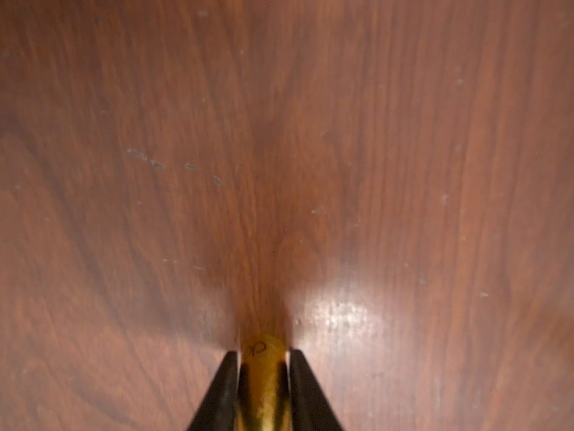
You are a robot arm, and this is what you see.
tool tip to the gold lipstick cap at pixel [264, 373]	1.4 cm
